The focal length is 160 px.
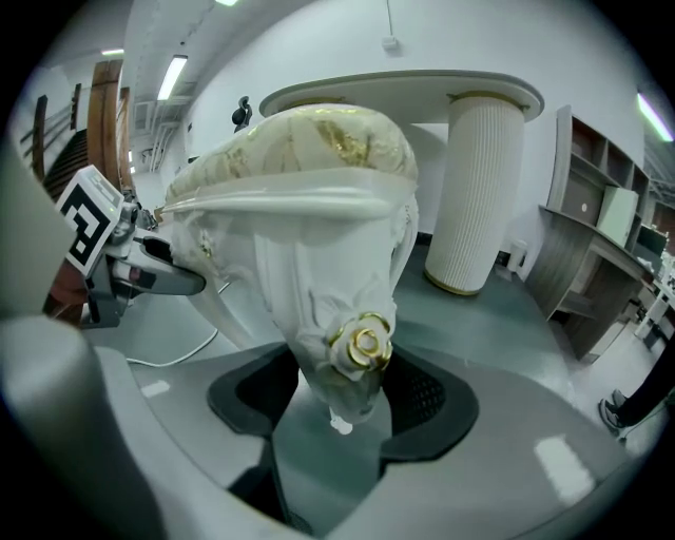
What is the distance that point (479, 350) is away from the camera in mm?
341

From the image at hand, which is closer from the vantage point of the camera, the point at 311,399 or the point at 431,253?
the point at 311,399

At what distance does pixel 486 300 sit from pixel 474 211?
375 millimetres

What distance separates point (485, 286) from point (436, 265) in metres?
0.302

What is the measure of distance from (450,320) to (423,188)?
0.763m

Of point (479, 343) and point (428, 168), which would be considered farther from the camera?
point (428, 168)

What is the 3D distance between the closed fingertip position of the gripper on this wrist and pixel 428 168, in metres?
1.039

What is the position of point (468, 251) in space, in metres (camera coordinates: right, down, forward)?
(0.455, -0.045, 0.475)

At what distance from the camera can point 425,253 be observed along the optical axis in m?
0.877

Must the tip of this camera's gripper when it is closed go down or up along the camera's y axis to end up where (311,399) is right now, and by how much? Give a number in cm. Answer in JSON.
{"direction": "down", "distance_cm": 23.8}

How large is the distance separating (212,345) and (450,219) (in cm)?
88.0

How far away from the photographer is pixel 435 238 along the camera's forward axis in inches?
23.41

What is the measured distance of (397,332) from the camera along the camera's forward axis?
0.438 meters

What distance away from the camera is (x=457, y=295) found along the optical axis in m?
0.554

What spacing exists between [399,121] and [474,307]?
1.004 meters

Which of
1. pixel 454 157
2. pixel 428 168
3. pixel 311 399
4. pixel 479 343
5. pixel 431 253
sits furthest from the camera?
pixel 428 168

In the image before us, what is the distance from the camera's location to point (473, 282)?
0.509 metres

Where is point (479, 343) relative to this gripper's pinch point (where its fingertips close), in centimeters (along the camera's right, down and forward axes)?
(42.8, 18.7, 25.5)

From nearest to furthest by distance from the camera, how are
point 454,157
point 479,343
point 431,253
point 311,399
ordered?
point 311,399, point 479,343, point 454,157, point 431,253

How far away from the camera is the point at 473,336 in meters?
0.385

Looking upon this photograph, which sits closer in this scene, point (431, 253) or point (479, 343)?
point (479, 343)

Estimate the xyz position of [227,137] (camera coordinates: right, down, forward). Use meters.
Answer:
(-1.379, -1.540, 1.369)

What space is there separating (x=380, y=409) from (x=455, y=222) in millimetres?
600

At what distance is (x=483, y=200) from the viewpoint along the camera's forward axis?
381mm

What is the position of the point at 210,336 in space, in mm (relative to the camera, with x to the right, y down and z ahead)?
(-402, 224, 383)

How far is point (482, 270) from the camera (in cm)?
48.2
